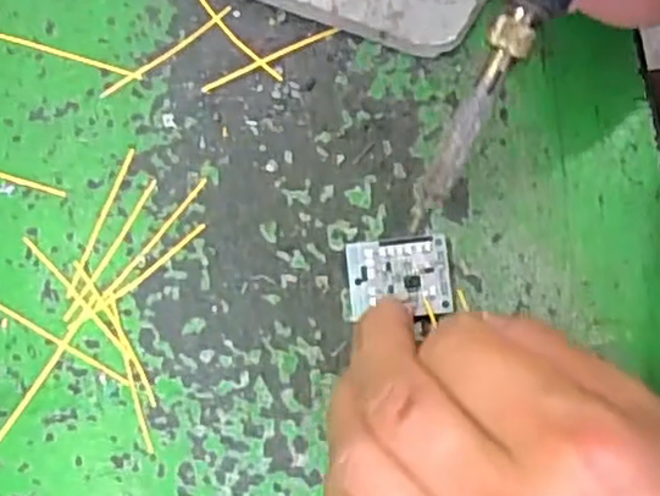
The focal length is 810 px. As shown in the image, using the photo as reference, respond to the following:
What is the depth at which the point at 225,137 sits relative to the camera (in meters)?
0.274

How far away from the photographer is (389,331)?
0.217 meters

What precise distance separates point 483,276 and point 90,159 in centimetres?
13.5

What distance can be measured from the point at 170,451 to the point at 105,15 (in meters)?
0.151

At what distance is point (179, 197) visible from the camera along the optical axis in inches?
10.55

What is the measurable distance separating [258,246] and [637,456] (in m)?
0.134

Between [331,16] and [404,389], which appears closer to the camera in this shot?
[404,389]

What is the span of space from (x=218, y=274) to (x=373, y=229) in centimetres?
5.3

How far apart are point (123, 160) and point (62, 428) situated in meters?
0.087

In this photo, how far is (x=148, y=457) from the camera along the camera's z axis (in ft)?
0.811

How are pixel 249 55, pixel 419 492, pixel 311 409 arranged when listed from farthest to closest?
pixel 249 55 > pixel 311 409 > pixel 419 492

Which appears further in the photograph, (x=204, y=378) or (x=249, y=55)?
(x=249, y=55)

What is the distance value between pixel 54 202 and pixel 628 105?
0.197 meters

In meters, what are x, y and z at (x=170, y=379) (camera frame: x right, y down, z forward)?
(-0.050, 0.041, 0.253)

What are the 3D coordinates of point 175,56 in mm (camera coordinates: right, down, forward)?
(-53, -66, 281)

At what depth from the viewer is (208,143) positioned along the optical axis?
27.3cm

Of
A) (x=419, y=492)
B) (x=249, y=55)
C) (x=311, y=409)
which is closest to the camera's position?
(x=419, y=492)

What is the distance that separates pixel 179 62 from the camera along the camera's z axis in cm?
28.1

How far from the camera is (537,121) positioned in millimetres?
274

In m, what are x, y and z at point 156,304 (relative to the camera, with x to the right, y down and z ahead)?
(-0.055, 0.018, 0.259)

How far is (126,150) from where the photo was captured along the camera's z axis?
272 millimetres

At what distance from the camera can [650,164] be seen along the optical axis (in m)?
0.270
